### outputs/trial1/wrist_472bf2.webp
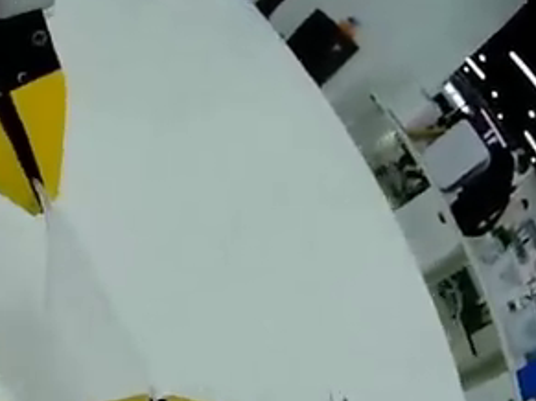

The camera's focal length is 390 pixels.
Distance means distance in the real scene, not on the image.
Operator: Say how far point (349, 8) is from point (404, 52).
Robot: 46.9 cm.
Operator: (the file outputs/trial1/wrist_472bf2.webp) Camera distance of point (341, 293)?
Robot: 59.1 cm.
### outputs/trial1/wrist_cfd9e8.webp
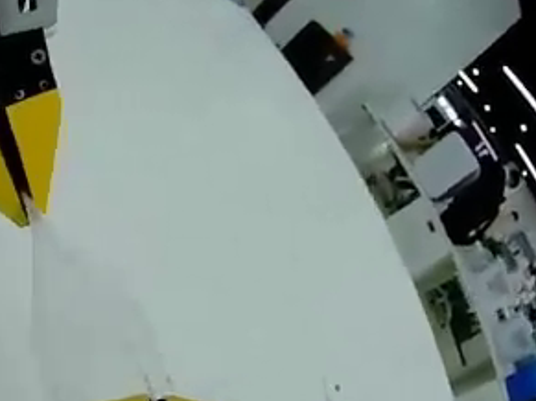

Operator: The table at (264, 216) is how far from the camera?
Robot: 58.1 cm.
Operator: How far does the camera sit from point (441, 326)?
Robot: 360.5 cm.
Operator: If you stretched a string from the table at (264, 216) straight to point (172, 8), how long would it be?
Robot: 62.5 cm.
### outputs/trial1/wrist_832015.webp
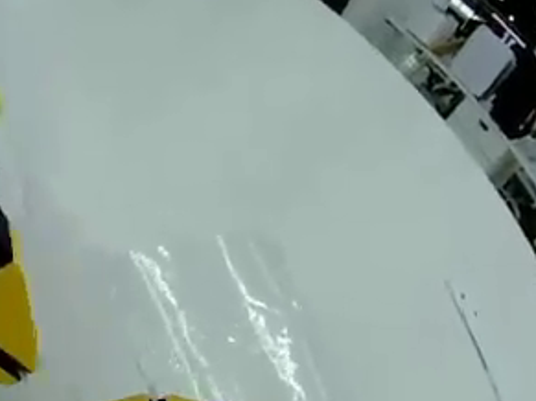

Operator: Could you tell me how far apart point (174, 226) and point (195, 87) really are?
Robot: 20.7 cm.
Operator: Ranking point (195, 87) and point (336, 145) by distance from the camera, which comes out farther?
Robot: Point (336, 145).
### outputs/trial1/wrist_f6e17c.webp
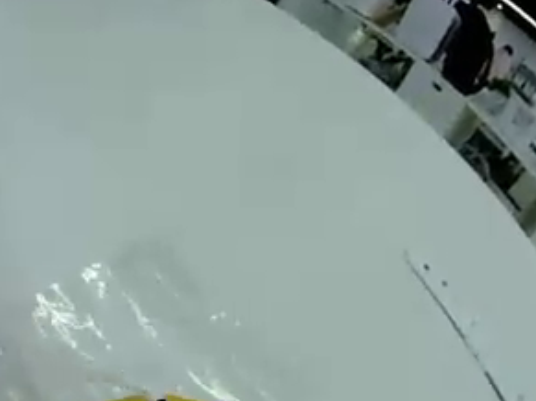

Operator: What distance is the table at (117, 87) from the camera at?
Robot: 42.3 cm.
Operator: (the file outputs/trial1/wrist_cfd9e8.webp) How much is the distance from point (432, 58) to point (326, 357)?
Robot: 260.2 cm.
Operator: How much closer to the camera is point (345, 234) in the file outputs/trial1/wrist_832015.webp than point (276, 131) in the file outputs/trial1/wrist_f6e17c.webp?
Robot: 12.3 cm.
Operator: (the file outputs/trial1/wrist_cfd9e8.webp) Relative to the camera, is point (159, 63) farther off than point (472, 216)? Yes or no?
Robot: No.
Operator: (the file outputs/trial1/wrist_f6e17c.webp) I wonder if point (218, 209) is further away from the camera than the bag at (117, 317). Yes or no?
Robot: Yes.
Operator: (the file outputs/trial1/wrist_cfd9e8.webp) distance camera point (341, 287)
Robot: 64.5 cm.
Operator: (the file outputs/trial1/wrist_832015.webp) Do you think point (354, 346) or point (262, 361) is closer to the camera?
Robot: Point (262, 361).
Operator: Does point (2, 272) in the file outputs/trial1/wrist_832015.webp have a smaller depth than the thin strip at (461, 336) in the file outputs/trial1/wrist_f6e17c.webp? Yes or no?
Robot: Yes.
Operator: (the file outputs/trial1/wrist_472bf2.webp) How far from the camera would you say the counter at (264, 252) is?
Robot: 49.7 cm.
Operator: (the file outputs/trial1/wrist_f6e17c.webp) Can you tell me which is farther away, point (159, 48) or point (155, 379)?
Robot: Point (159, 48).
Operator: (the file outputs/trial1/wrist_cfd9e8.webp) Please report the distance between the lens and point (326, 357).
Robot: 50.1 cm.
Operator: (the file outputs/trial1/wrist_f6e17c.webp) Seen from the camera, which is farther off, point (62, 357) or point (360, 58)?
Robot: Point (360, 58).
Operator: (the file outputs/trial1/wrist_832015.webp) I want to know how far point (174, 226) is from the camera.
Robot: 28.1 cm.
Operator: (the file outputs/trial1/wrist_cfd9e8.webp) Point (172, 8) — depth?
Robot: 87.6 cm.
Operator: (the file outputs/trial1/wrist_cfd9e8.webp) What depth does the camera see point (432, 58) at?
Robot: 250.7 cm.
